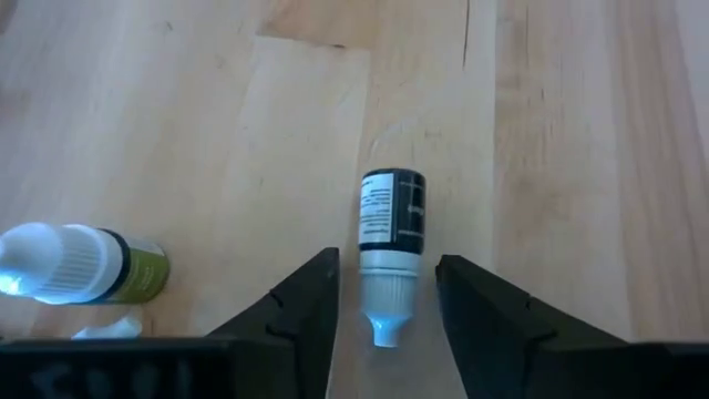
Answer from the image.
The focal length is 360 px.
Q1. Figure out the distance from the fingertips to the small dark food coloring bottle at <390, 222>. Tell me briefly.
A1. Estimated at 1.6 centimeters.

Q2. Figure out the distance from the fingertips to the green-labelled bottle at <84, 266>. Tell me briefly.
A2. Estimated at 7.7 centimeters.

